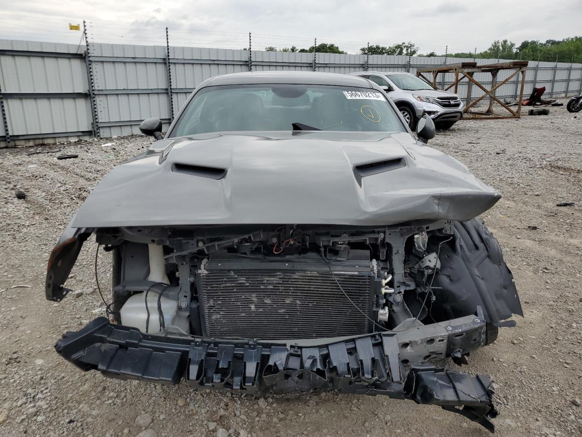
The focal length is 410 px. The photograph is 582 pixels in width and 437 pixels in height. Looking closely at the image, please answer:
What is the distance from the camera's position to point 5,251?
4215mm

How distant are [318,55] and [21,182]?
39.5ft

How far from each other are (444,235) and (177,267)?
1.43m

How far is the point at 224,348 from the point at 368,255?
801 mm

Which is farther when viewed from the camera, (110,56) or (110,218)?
(110,56)

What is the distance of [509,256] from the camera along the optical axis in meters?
4.13

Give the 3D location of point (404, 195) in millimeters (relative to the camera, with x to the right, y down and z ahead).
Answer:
(503, -101, 1826)

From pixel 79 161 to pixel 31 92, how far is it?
3209 millimetres

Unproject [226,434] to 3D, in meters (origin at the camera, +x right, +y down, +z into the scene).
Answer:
(-0.32, 1.06, 2.03)

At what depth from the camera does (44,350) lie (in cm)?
268

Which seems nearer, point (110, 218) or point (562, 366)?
point (110, 218)

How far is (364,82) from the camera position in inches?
144

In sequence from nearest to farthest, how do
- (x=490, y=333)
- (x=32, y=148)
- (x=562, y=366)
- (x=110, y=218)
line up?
(x=110, y=218), (x=490, y=333), (x=562, y=366), (x=32, y=148)

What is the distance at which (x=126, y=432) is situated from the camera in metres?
2.04

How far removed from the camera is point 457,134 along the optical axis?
1178 centimetres

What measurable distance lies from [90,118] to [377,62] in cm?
1184

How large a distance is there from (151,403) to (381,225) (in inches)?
61.6

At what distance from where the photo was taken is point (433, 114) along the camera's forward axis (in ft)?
37.3

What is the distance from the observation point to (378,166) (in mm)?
2129

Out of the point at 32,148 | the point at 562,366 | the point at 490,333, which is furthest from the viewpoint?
the point at 32,148

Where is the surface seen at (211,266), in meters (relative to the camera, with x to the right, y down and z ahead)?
(-0.38, 0.23, 1.97)

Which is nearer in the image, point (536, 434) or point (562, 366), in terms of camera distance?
point (536, 434)

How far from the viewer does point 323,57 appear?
15898 millimetres
